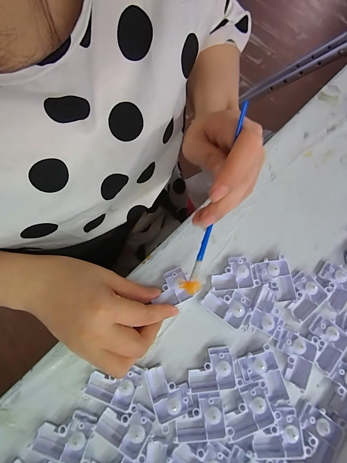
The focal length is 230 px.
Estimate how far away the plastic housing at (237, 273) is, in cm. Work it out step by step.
Edges: (210, 281), (259, 281)
Real size ~ 5.3 cm
Size in the image = 259 - 210 = 49 px
Distance = focal length * real size / size in the image = 230 * 5.3 / 49 = 24.9 cm
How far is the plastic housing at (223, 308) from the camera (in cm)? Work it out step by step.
Edges: (209, 290), (247, 317)
Real size ~ 4.9 cm
Size in the image = sqrt((247 - 209)**2 + (317 - 290)**2) = 47 px
Distance = focal length * real size / size in the image = 230 * 4.9 / 47 = 24.0 cm
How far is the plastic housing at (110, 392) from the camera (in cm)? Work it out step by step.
Edges: (89, 377), (134, 395)
Real size ~ 4.5 cm
Size in the image = sqrt((134 - 89)**2 + (395 - 377)**2) = 48 px
Distance = focal length * real size / size in the image = 230 * 4.5 / 48 = 21.6 cm
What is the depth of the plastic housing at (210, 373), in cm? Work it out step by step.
Edges: (188, 372), (234, 372)
Real size ~ 4.5 cm
Size in the image = 234 - 188 = 46 px
Distance = focal length * real size / size in the image = 230 * 4.5 / 46 = 22.5 cm
